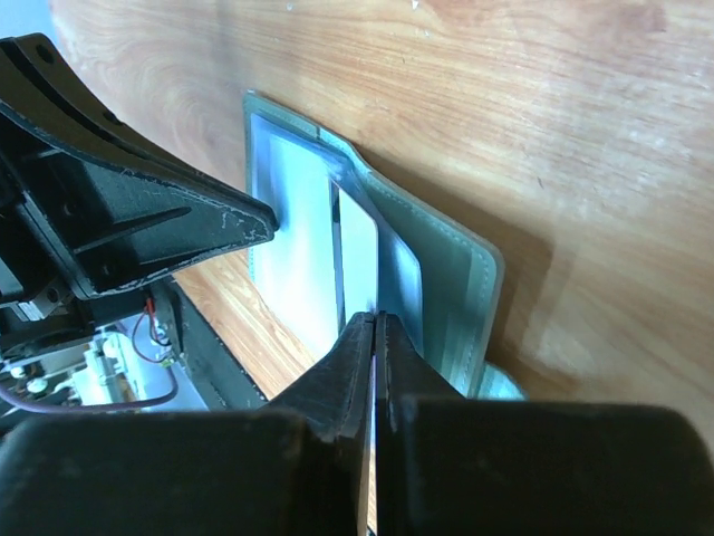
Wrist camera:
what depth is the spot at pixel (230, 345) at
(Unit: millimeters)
381 millimeters.

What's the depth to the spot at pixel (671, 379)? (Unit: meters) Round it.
0.10 meters.

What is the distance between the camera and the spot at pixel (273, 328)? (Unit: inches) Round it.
12 inches.

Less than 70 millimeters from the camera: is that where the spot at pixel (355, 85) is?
No.

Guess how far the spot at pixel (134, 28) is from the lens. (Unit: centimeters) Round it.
34 centimeters.

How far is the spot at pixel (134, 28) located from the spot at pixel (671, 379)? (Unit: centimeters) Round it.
38 centimeters.

